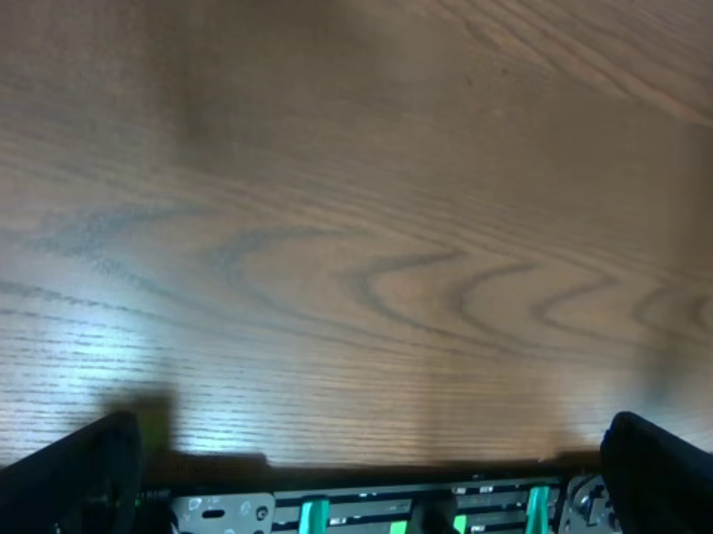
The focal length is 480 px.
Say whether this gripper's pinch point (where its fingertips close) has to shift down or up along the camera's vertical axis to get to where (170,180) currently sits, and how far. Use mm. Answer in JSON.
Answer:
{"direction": "up", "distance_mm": 94}

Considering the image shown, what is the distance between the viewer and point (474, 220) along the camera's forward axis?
42.9cm

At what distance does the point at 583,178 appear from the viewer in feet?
1.540

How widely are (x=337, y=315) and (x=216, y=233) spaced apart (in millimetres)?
115

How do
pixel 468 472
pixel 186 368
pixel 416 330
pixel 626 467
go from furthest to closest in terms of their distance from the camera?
1. pixel 468 472
2. pixel 416 330
3. pixel 186 368
4. pixel 626 467

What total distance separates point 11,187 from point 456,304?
13.47 inches

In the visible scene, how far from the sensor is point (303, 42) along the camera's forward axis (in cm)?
35.4

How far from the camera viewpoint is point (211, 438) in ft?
1.208

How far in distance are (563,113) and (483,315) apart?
0.206 meters

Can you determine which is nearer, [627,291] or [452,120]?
[452,120]

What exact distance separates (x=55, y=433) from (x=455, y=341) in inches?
12.47

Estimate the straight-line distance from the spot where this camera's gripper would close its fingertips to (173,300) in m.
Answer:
0.283

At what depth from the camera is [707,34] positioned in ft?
1.658

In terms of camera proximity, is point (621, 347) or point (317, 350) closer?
point (317, 350)

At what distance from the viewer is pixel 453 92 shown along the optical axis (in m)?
0.404

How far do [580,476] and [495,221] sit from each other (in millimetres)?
284

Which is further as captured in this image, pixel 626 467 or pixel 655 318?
pixel 655 318

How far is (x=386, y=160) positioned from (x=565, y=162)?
189 mm

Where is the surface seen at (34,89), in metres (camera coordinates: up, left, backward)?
(0.109, 0.197, -0.299)

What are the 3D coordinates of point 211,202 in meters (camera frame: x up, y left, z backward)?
(0.046, 0.103, -0.346)

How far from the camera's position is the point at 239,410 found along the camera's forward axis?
0.373m

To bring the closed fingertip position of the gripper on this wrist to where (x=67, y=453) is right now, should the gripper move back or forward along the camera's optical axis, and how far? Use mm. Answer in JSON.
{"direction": "back", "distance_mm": 19}

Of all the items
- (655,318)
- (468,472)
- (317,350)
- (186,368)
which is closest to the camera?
(186,368)

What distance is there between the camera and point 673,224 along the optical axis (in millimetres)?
527

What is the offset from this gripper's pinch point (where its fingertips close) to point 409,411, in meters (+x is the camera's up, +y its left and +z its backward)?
(-0.096, -0.046, -0.335)

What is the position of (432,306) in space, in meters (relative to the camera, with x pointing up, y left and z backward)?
(-0.035, -0.068, -0.425)

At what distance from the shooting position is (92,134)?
313 mm
